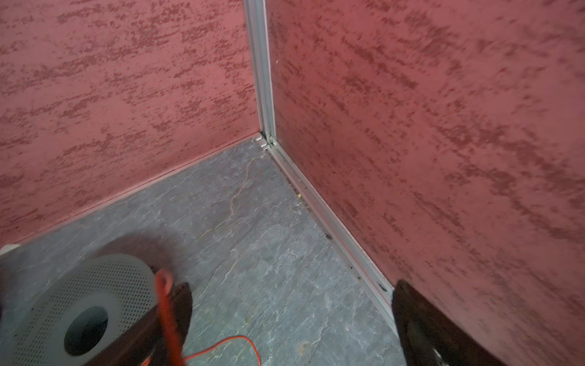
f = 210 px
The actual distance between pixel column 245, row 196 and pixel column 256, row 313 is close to 8.9 inches.
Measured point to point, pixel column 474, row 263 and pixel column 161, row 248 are 20.2 inches apart.
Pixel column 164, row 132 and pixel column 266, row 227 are 12.0 inches apart.
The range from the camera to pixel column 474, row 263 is 9.5 inches.
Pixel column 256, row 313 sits 14.1 inches from the camera.
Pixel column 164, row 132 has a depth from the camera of 18.4 inches.
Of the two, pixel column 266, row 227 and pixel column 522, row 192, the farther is pixel column 266, row 227.
